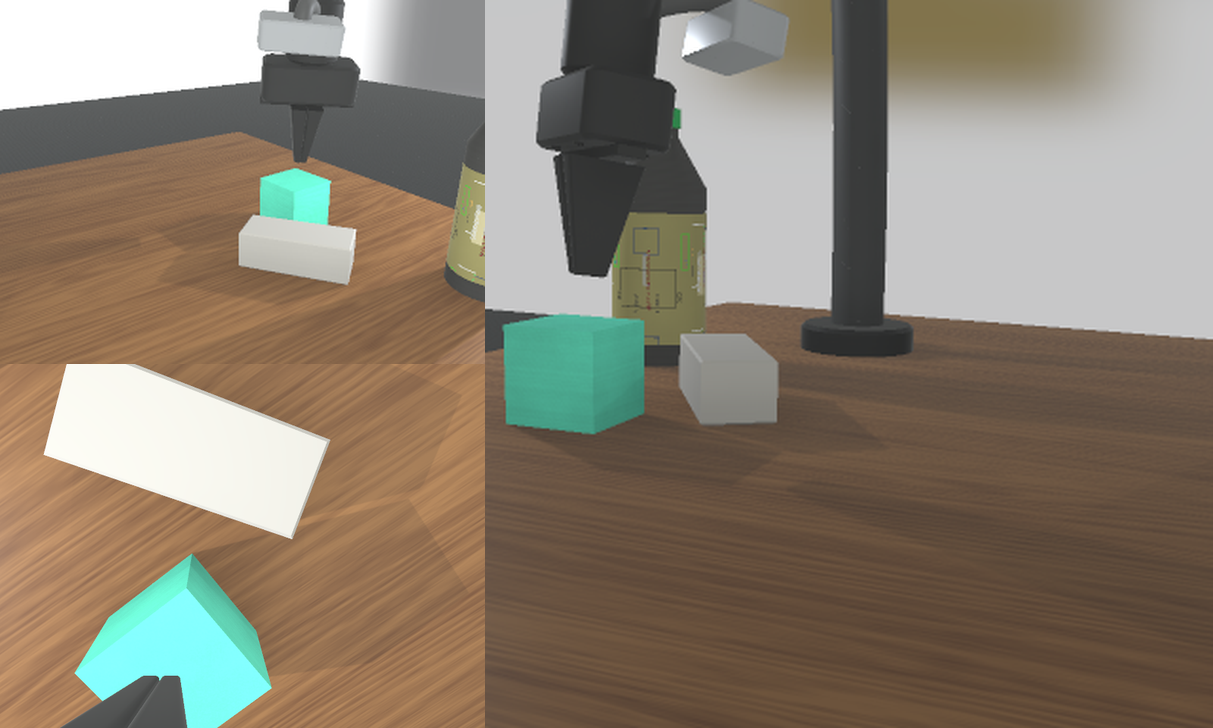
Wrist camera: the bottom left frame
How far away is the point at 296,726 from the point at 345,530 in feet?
0.37

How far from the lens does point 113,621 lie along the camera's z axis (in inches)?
7.02

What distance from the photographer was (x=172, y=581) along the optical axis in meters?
0.17

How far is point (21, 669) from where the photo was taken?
7.86 inches

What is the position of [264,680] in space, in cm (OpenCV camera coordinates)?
(0.9, 5.1, 15.4)

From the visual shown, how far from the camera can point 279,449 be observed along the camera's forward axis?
0.15 metres

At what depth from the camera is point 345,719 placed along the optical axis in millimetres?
222

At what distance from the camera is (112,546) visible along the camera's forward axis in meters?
0.19

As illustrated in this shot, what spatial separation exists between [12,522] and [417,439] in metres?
0.19

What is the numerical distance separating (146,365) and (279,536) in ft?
0.32

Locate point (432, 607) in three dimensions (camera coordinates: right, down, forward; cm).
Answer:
(10.0, 3.2, 21.1)

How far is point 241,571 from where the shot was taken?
0.650 ft

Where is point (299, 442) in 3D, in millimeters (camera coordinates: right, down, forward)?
(22, -39, 152)

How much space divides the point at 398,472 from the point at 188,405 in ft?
0.35

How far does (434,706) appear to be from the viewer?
0.23m

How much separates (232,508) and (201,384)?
6.2cm

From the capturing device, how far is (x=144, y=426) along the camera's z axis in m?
0.15
